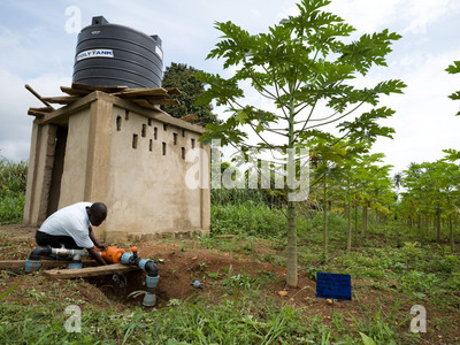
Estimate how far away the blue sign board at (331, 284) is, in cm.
224.8
